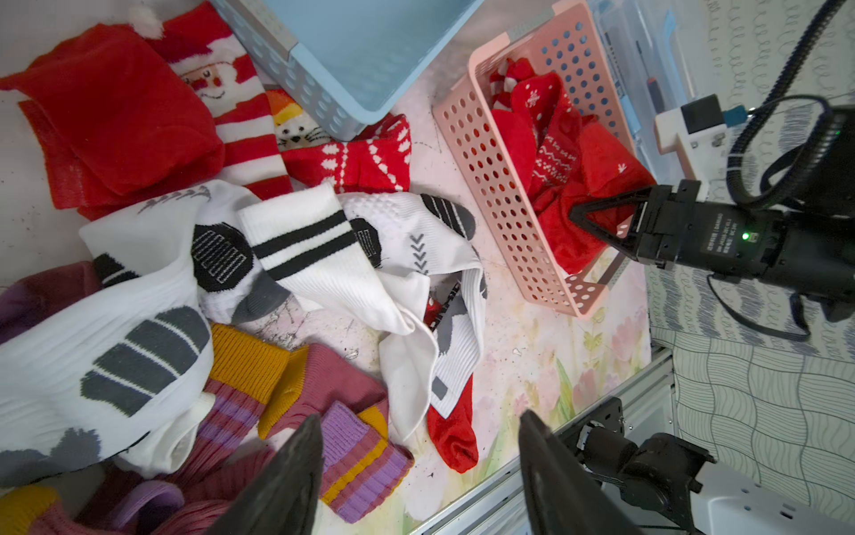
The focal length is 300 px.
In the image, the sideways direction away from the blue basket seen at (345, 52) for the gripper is right.
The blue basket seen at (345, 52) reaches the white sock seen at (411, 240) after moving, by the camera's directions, 6.2 cm to the right, 16.6 cm down and 0.8 cm forward.
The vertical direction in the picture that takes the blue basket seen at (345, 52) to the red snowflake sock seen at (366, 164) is down.
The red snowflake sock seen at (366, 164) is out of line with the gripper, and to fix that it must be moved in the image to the right.
